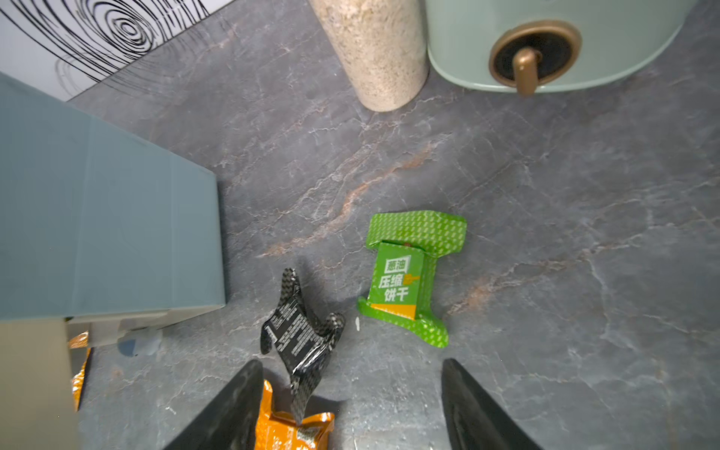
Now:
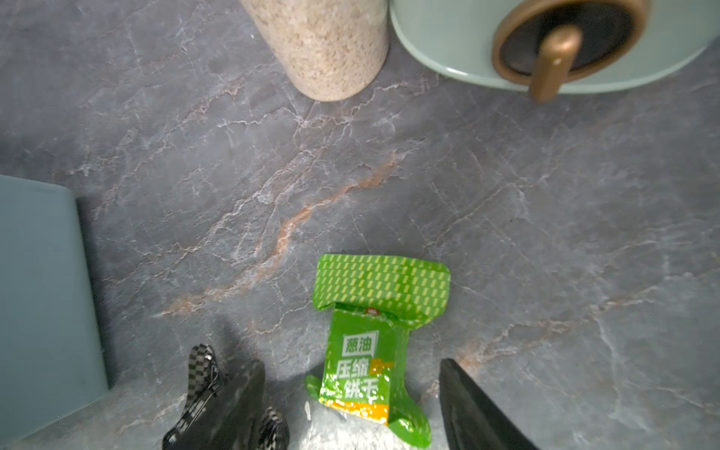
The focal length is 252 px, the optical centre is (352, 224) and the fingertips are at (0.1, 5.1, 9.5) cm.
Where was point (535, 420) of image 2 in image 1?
[535, 338]
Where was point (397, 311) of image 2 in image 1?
[425, 246]
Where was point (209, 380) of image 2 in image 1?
[293, 293]
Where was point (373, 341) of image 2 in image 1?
[406, 262]
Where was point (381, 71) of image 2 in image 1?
[422, 89]
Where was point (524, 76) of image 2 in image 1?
[513, 81]
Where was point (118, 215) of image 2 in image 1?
[240, 191]
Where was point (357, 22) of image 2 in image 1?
[404, 58]
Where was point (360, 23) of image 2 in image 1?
[406, 58]
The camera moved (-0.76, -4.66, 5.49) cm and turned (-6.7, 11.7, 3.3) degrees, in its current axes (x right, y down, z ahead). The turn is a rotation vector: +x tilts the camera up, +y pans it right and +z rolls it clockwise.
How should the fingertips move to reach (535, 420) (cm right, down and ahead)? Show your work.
Same point in image 1: (535, 338)
Lens distortion: small
Without the rotation = (535, 338) rotated by (6.7, -11.7, -3.3) degrees = (465, 286)
Parallax in y = 286 - 420 = -134 px
Pixels from centre = 286 - 224 = 62 px
Depth = (focal length × move down - pixels from centre × move ahead) / parallax = (252 × (-4.66) - 62 × 5.49) / (-134) = (-1174.32 - 340.38) / (-134) = -1514.7 / (-134) = 11.3 cm
Right of the camera ≈ 8.2 cm
Down from the camera ≈ 8.3 cm
From the fingertips = (right, down, depth) - fingertips = (8.2, 8.3, 11.3) - (0.1, 5.1, 9.5) = (8.1, 3.2, 1.8) cm
Is that point where the fingertips would close? no
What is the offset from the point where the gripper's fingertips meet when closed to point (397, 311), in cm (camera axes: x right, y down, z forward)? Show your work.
Same point in image 1: (425, 246)
Lens distortion: small
Without the rotation = (425, 246) rotated by (6.7, -11.7, -3.3) degrees = (372, 214)
Parallax in y = 214 - 311 = -97 px
Pixels from centre = 214 - 224 = -10 px
Depth = (focal length × move down - pixels from centre × move ahead) / parallax = (252 × (-4.66) - (-10) × 5.49) / (-97) = (-1174.32 - (-54.9)) / (-97) = -1119.42 / (-97) = 11.5 cm
Right of the camera ≈ 2.1 cm
Down from the camera ≈ 3.7 cm
From the fingertips = (right, down, depth) - fingertips = (2.1, 3.7, 11.5) - (0.1, 5.1, 9.5) = (2.0, -1.4, 2.0) cm
Is that point where the fingertips would close? no
